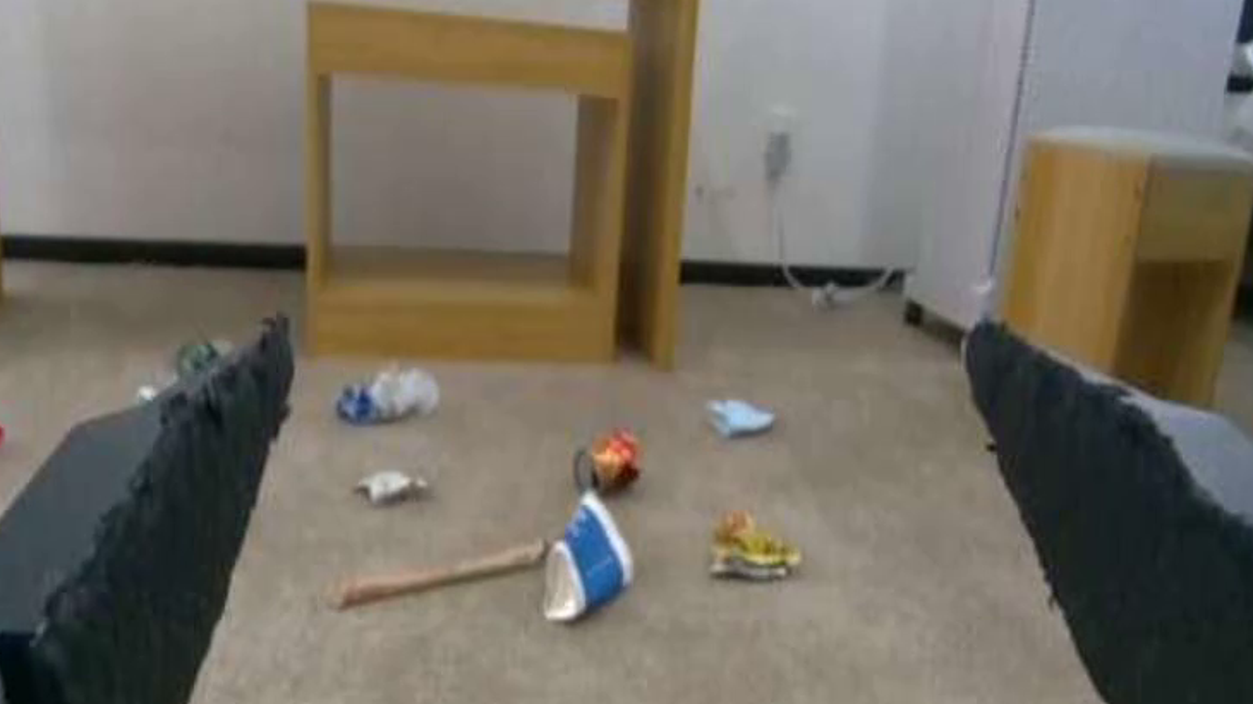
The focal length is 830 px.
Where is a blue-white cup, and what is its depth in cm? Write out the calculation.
Location: (591, 562)
Edges: (555, 621), (615, 525)
Size in the image = sqrt((615 - 555)^2 + (621 - 525)^2) = 113 px
Actual size: about 11.9 cm
Distance from the camera = focal length * actual size / size in the image = 830 * 11.9 / 113 = 87.4 cm
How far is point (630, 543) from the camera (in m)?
1.038
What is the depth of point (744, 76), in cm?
221.3
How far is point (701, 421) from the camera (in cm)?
140.6
